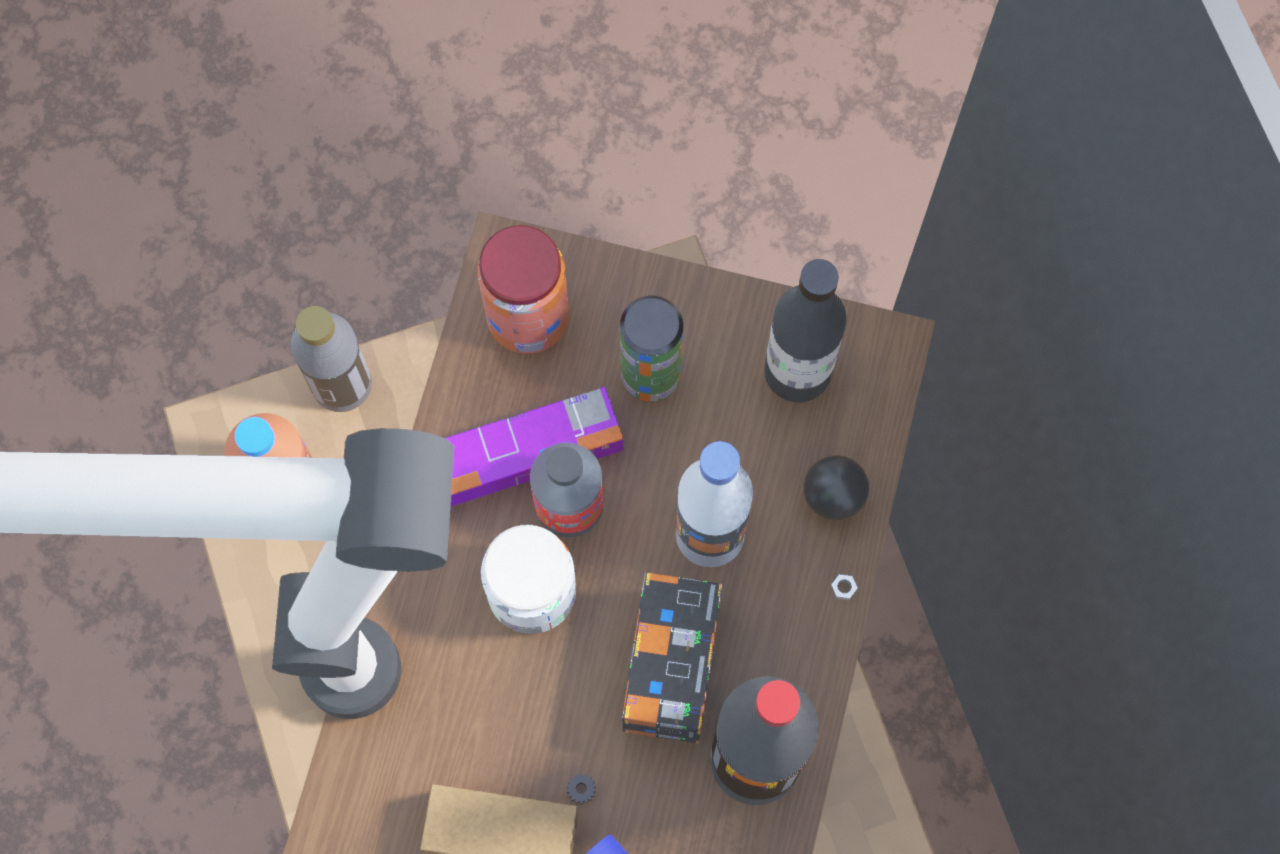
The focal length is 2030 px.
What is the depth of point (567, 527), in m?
1.73
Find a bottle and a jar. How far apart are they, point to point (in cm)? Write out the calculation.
Bottle: pixel (713, 507), depth ≈ 160.0 cm
Jar: pixel (529, 579), depth ≈ 165.5 cm
Gap across the image ≈ 16.0 cm
Depth gap = 165.5 - 160.0 = 5.5 cm
Distance = √(gap across the image² + depth gap²) = √(16.0² + 5.5²) = 16.9 cm
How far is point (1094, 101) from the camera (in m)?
1.49
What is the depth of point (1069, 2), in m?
1.48
